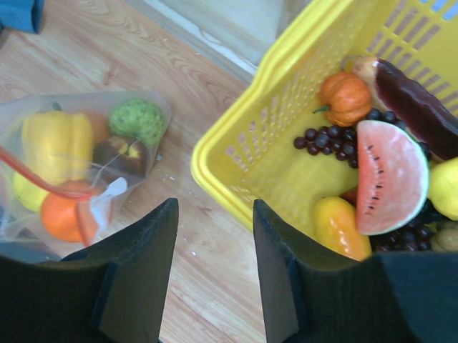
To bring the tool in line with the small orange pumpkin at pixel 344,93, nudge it right.
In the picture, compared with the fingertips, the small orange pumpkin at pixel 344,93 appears higher.
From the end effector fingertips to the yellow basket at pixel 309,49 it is 17 centimeters.
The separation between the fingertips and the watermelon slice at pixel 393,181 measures 29 centimeters.
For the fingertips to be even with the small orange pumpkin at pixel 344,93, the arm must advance 24 centimeters.
